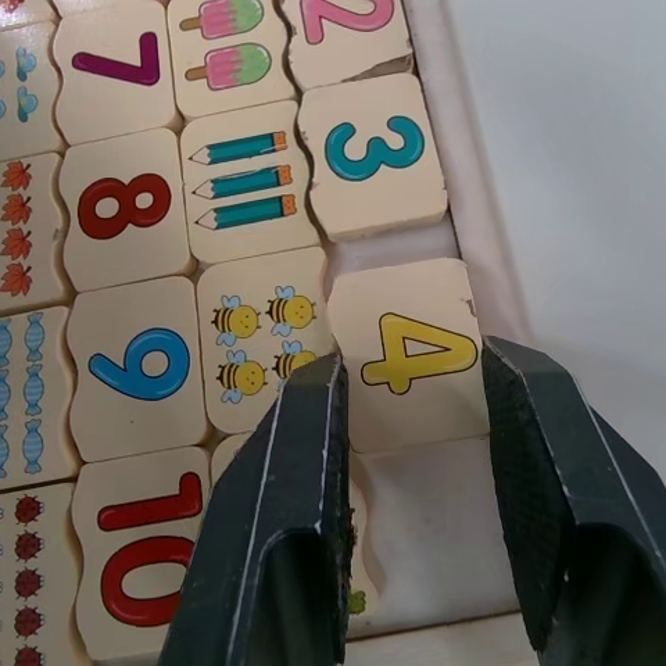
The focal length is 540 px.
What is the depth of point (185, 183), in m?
0.121
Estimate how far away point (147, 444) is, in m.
0.108
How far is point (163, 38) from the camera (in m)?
0.130
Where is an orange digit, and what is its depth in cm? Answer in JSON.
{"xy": [97, 228], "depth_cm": 12.0}
